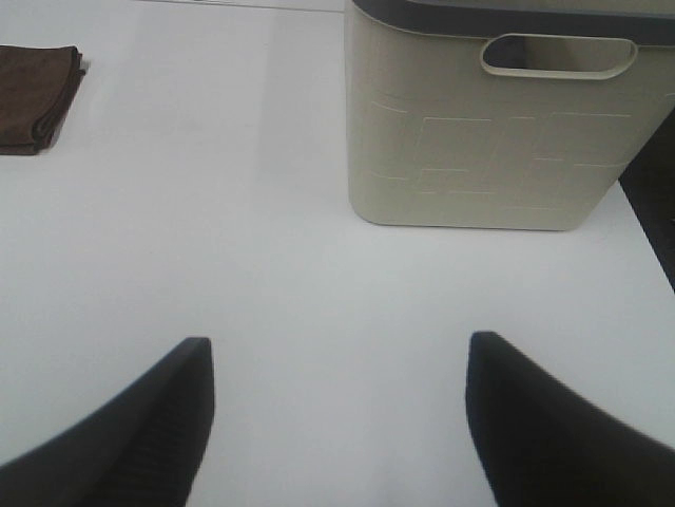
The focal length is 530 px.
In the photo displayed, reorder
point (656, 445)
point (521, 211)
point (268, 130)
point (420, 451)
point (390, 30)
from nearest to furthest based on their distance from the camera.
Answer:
1. point (656, 445)
2. point (390, 30)
3. point (420, 451)
4. point (521, 211)
5. point (268, 130)

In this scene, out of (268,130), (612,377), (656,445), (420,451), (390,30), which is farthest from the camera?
(268,130)

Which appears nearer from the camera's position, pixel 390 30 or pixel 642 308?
pixel 390 30

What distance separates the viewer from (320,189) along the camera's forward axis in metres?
0.492

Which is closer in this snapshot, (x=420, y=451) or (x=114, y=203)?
(x=420, y=451)

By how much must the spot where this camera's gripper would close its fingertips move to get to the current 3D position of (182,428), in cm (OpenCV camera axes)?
(-2.8, 0.4, -2.3)

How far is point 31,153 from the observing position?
0.493 meters

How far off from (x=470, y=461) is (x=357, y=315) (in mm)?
128

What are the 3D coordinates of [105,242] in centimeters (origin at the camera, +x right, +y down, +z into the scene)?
(-19.1, 0.6, 43.8)

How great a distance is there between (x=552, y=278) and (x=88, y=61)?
0.530 meters

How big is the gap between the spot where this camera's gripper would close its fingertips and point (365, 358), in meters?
0.274

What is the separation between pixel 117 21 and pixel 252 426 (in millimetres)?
525

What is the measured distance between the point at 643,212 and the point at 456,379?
0.879ft

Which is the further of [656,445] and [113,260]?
[113,260]

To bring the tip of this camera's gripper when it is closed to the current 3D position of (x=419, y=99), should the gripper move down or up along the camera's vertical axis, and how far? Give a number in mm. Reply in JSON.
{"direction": "up", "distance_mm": 120}

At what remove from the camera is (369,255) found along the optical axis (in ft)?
1.469

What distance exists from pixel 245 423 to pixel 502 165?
26.1cm

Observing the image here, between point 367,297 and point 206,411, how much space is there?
31.4cm

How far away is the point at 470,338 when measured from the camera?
0.398 m

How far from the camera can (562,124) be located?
363mm

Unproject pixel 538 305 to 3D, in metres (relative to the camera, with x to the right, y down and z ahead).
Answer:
(0.162, 0.057, 0.427)

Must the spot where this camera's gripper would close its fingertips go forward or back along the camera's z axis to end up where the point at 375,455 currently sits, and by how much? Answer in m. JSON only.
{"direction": "forward", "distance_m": 0.225}

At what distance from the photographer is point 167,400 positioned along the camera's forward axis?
0.089 m

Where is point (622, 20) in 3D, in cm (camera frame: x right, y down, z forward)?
(15.9, -12.0, 29.8)

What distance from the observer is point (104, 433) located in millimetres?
78

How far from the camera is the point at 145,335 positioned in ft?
1.272

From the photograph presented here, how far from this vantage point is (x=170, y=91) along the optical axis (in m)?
0.566
